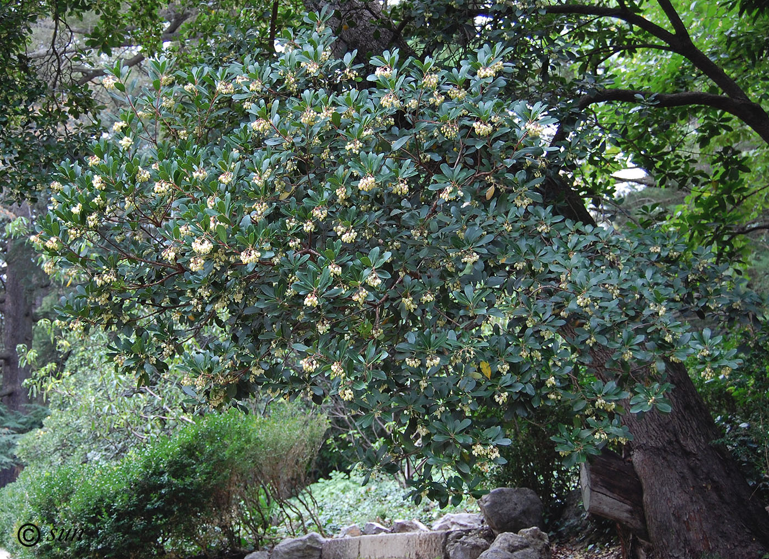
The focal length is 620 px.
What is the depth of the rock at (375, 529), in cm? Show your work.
Edge pixels: (362, 531), (390, 531)
Real span ≈ 30.5 cm
Span in the image = 390 - 362 = 28 px
Distance = focal length * real span / span in the image = 620 * 30.5 / 28 = 675.4 cm
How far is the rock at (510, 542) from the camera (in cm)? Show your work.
Edge pixels: (495, 539), (530, 546)
Real span ≈ 29.0 cm
Span in the image = sqrt((530 - 495)^2 + (546 - 539)^2) = 36 px
Distance = focal length * real span / span in the image = 620 * 29.0 / 36 = 499.4 cm
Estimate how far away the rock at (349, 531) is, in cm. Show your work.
Edge pixels: (336, 535), (362, 532)
Real span ≈ 28.1 cm
Span in the image = sqrt((362 - 336)^2 + (535 - 532)^2) = 26 px
Distance = focal length * real span / span in the image = 620 * 28.1 / 26 = 670.1 cm
